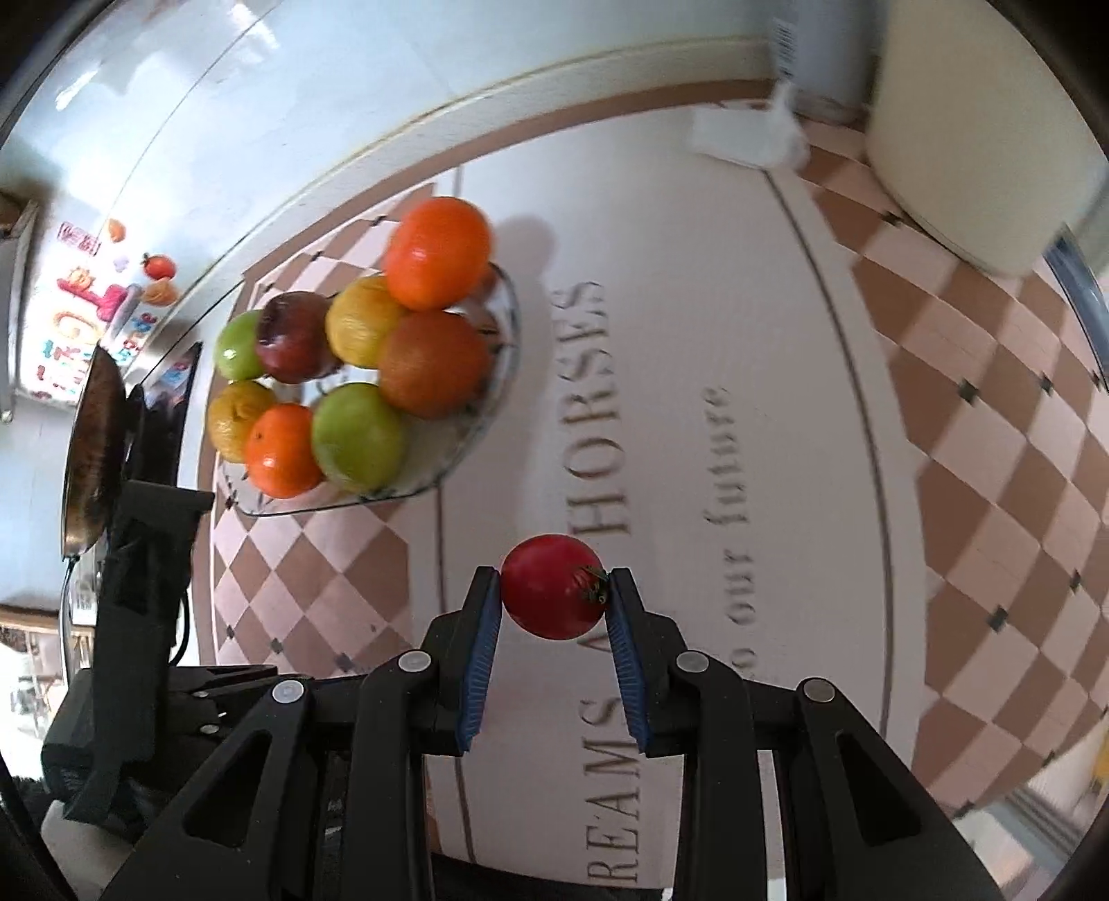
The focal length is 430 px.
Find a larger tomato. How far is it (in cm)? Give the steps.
Location: (552, 576)
Endpoints: (553, 534), (553, 639)
Span in pixels = 639 - 534 = 105 px
Physical span ≈ 3.0 cm
Depth = focal length · physical span / span in pixels = 430 · 3.0 / 105 = 12.3 cm
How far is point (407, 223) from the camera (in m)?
0.180
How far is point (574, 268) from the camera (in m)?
0.234
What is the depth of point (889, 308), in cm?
16.6
